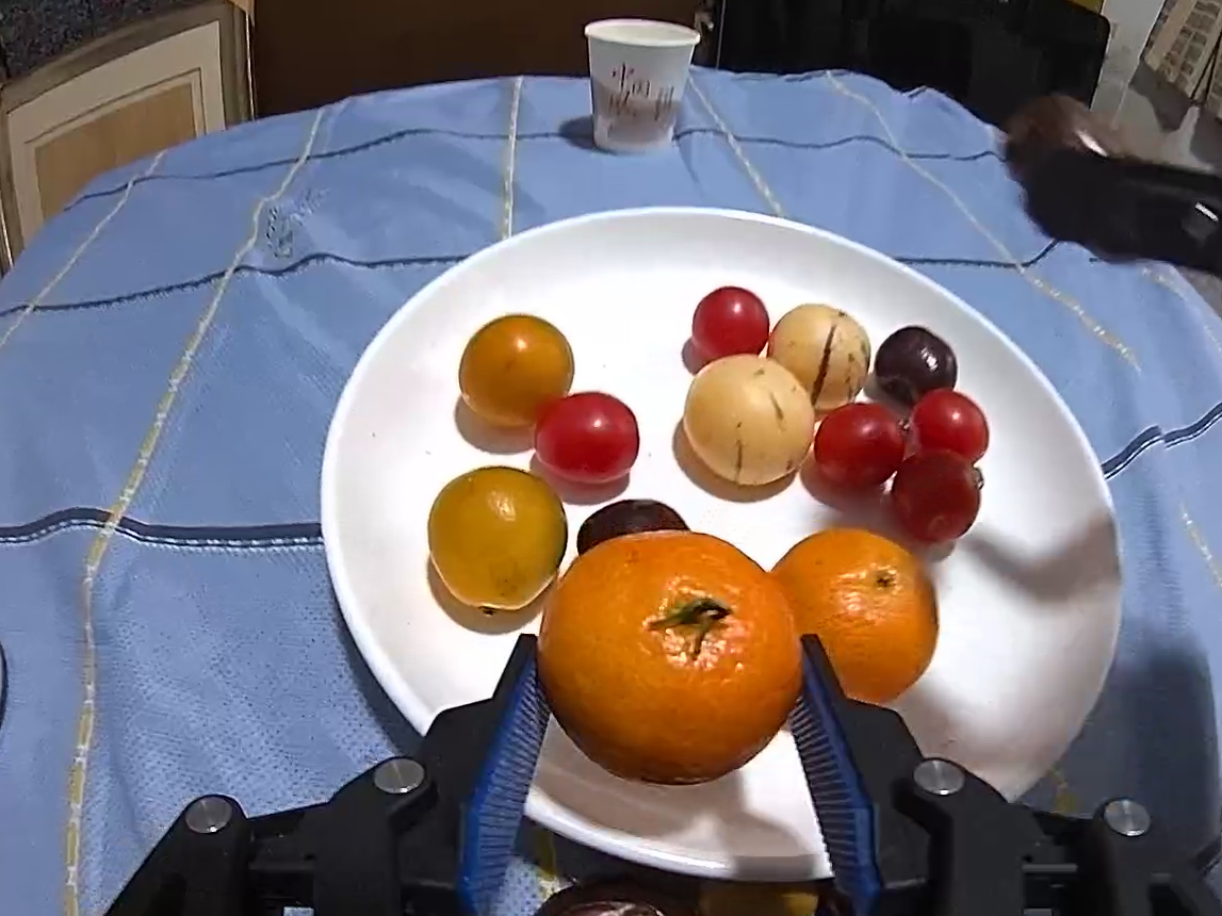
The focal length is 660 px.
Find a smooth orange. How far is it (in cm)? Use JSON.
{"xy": [666, 637], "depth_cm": 9.4}
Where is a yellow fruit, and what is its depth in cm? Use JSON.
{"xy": [494, 522], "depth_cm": 15.6}
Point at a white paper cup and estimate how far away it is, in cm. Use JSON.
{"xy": [636, 61], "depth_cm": 33.5}
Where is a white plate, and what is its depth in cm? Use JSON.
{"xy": [1027, 589], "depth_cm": 19.3}
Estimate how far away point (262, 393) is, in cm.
22.8
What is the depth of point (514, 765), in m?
0.087
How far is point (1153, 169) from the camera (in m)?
0.078
